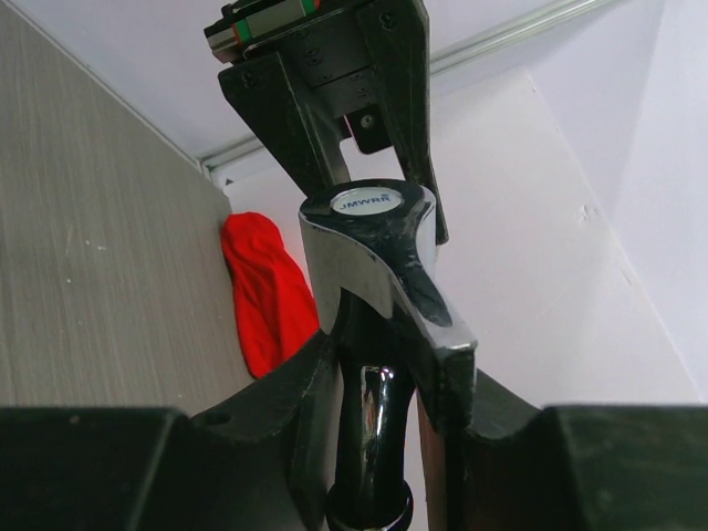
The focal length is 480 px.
- the point at (x=446, y=273) z-depth: 776 mm
- nearest pick (the point at (x=75, y=365), the point at (x=561, y=290)): The point at (x=75, y=365)
- depth reading for the point at (x=196, y=183): 769 mm
- lens-to-point at (x=460, y=108) distance: 858 mm
- nearest to cam (the point at (x=438, y=81)|the point at (x=47, y=269)): The point at (x=47, y=269)
